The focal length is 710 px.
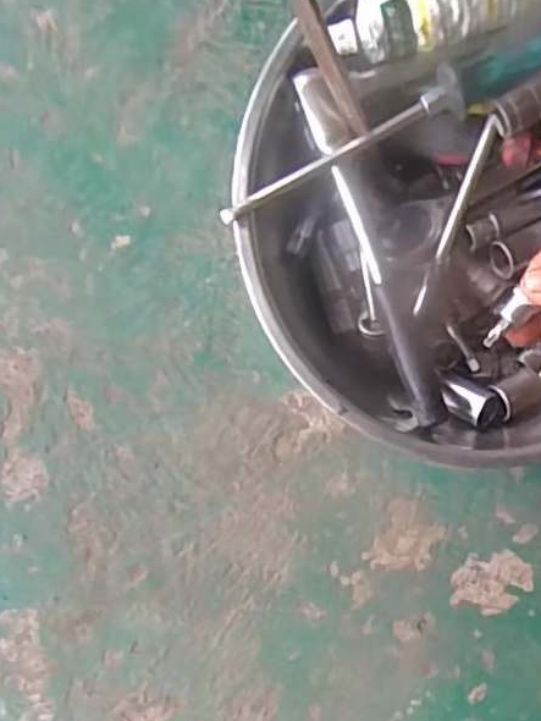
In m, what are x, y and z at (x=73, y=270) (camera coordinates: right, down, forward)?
(-0.120, -0.052, 0.475)

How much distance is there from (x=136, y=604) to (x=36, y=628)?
0.229 feet

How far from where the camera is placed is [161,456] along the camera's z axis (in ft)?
1.547

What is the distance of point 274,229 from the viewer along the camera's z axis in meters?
0.417

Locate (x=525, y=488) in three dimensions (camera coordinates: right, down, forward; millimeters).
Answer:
(168, 84, 447)

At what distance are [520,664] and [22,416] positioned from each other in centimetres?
36.9

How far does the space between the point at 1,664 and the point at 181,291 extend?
0.913 ft

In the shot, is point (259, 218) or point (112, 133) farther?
point (112, 133)

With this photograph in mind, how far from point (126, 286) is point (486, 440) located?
24.3cm

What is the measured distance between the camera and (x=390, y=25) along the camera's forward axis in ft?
1.248

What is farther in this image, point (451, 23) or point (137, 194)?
point (137, 194)

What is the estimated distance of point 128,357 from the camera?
47.4 cm

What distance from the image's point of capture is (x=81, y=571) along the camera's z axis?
477 millimetres

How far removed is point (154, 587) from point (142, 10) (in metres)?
0.358

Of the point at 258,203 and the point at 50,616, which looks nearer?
the point at 258,203

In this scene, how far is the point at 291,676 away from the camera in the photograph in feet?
1.534

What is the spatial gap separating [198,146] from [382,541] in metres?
0.274

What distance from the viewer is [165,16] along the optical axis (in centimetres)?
47.2

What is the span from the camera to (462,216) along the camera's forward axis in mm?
406

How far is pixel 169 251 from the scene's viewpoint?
18.54 inches

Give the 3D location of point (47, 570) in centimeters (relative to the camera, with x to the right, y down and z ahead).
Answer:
(-14.7, 14.2, 48.0)
